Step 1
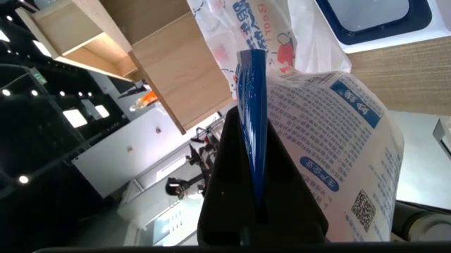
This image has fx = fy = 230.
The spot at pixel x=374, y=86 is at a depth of 304mm.
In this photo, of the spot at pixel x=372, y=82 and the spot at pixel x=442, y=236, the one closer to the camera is the spot at pixel x=372, y=82.
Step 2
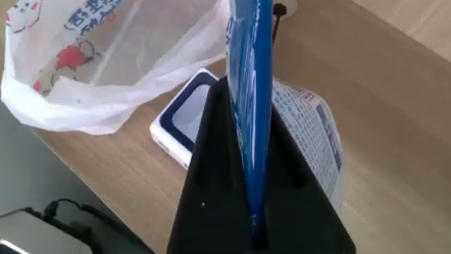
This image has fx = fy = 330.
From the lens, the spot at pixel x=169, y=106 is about 423mm away.
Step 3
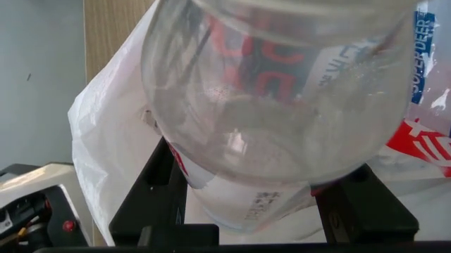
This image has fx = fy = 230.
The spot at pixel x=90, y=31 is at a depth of 213mm.
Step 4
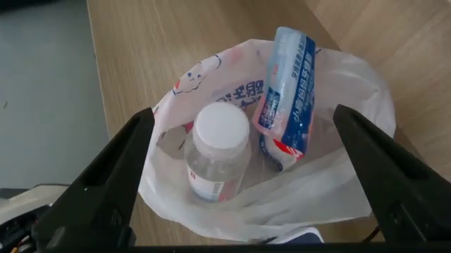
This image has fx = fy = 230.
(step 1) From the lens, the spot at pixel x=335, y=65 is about 300mm away.
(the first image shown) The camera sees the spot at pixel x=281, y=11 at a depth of 379mm.
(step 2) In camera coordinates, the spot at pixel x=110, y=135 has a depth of 465mm.
